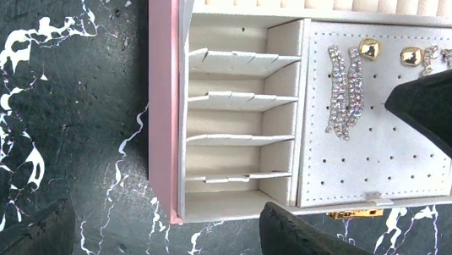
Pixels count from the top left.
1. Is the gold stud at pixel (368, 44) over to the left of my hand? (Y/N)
N.
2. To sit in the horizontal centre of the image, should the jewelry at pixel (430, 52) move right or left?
left
